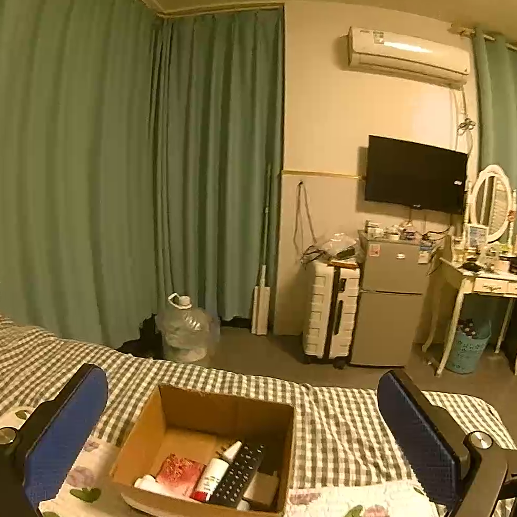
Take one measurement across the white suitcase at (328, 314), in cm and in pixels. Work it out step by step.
True size ≈ 27.3 cm
Endpoints: (309, 312), (355, 317)
Size in pixels = sqrt((355 - 309)^2 + (317 - 312)^2) = 46 px
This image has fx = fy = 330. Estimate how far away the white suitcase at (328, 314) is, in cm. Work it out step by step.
Distance = focal length * true size / size in pixels = 330 * 27.3 / 46 = 195.8 cm
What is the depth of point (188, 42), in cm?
194.5
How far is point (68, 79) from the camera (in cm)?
116.4
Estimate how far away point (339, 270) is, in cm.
173.9
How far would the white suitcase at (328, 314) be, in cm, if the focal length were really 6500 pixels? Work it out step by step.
Distance = focal length * true size / size in pixels = 6500 * 27.3 / 46 = 3857.6 cm
